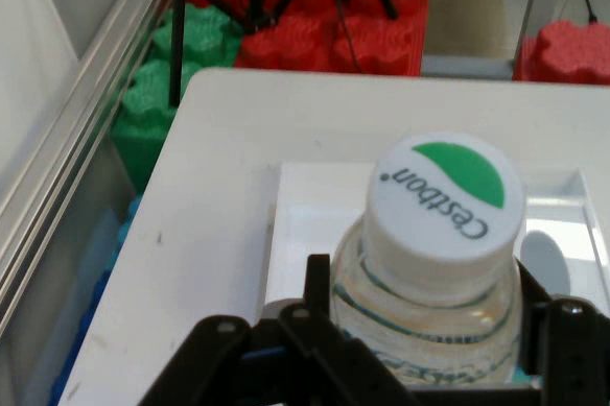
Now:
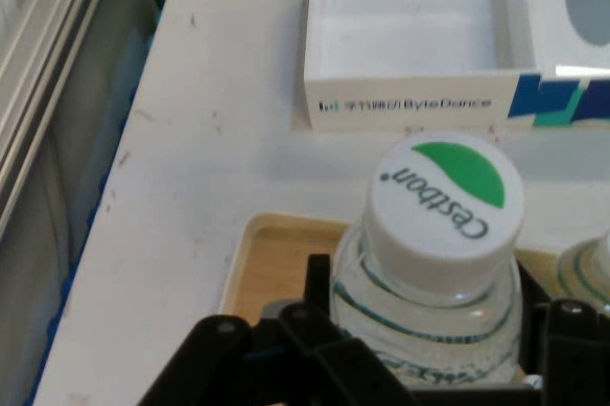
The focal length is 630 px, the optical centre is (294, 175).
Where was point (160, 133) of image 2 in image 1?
[115, 365]
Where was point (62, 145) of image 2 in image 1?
[18, 340]
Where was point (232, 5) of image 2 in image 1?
[201, 225]
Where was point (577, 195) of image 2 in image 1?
out of view
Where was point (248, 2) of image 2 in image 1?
[217, 223]
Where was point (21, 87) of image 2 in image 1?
out of view
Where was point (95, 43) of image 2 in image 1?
[66, 229]
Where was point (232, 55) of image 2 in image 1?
[197, 280]
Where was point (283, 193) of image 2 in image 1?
out of view
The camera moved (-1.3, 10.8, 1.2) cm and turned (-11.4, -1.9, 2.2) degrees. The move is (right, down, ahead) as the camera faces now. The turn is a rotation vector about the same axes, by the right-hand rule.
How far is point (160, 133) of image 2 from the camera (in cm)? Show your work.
Match in image 1: (115, 365)
Lens distortion: small
Corrected for the turn = (115, 365) rotated by (11.4, 1.9, -2.2) degrees = (149, 239)
Parallax in y = 239 - 133 = 106 px
Pixels from centre = 239 - 175 = 64 px
Depth = (focal length * move down - pixels from centre * move ahead) / parallax = (630 * 10.8 - 64 * 1.2) / 106 = (6804 - 76.8) / 106 = 6727.2 / 106 = 63.5 cm
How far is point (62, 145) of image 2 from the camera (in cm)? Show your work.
Match in image 1: (18, 340)
Lens distortion: small
Corrected for the turn = (18, 340) rotated by (11.4, 1.9, -2.2) degrees = (55, 219)
Parallax in y = 219 - 145 = 74 px
Pixels from centre = 219 - 175 = 44 px
Depth = (focal length * move down - pixels from centre * move ahead) / parallax = (630 * 10.8 - 44 * 1.2) / 74 = (6804 - 52.8) / 74 = 6751.2 / 74 = 91.2 cm
